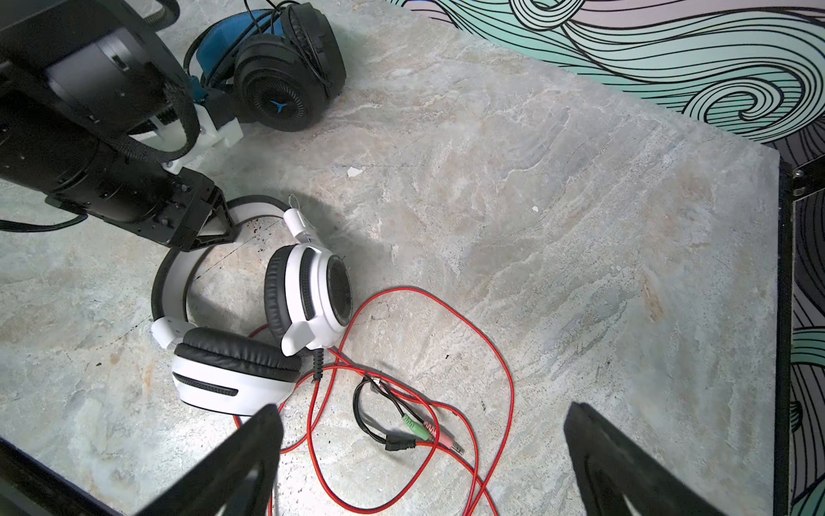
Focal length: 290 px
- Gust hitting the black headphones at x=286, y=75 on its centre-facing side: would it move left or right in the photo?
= left
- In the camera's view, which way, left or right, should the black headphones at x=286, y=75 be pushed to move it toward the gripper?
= right
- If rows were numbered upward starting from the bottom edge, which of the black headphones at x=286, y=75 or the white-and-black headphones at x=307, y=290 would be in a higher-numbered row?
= the black headphones
